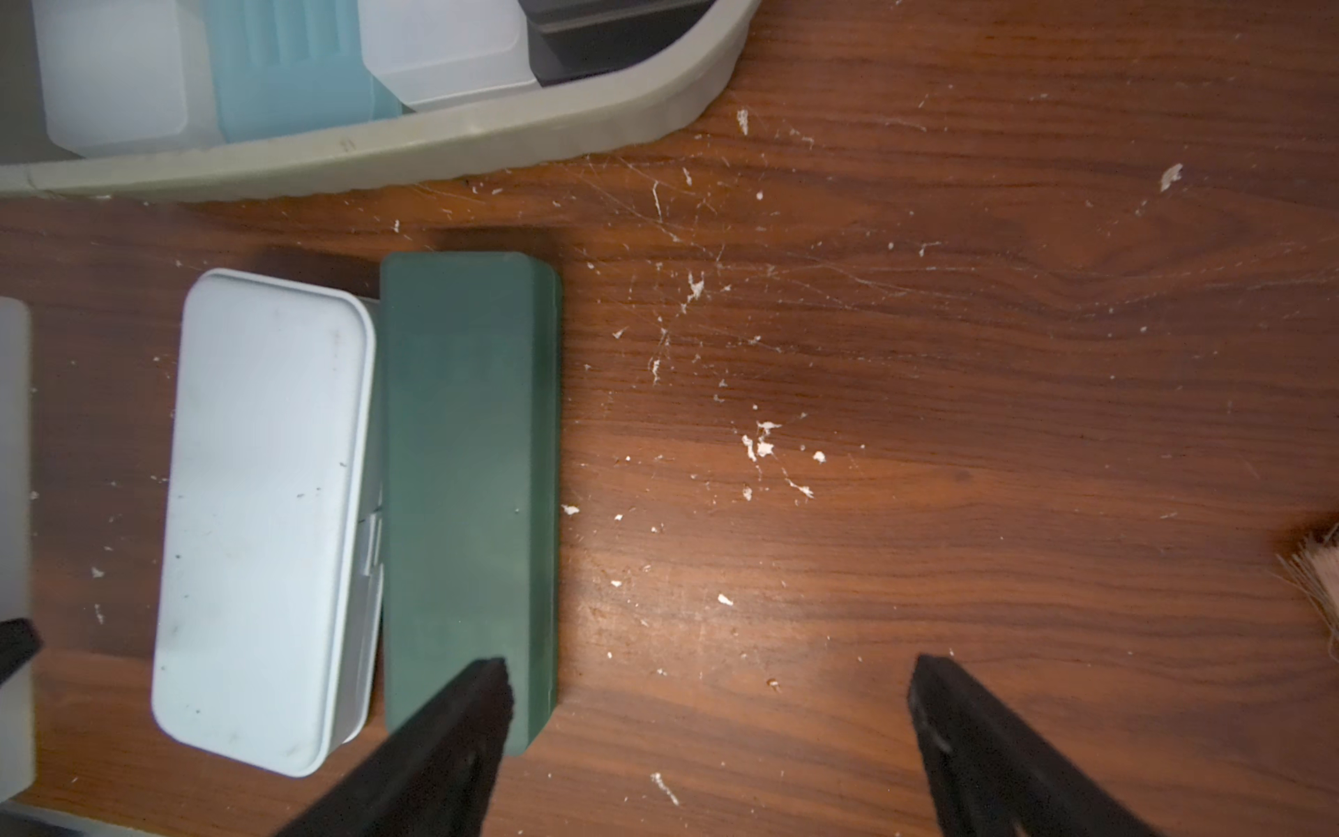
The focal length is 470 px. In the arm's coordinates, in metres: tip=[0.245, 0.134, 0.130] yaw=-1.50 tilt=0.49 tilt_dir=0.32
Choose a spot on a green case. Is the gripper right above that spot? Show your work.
Green case: at (471, 309)
Going straight down, the gripper lands at: (722, 545)
Offset right in the image ≈ -0.102 m
Offset up in the image ≈ 0.093 m
Image right, in the arm's axes = (cos(yaw), sin(yaw)) = (cos(-1.50), sin(-1.50)) = (0.071, -0.997)
Image up, in the arm's axes = (-sin(yaw), cos(yaw)) = (0.997, 0.071)
Move = offset right × image right + offset up × image up = -0.102 × (0.071, -0.997) + 0.093 × (0.997, 0.071) = (0.085, 0.108) m
Target = tip + move = (0.245, 0.134) + (0.085, 0.108) = (0.330, 0.242) m
Distance to move = √(0.085² + 0.108²) = 0.137 m
Lined up (within 0.02 m)? 0.137 ≥ 0.02, so no
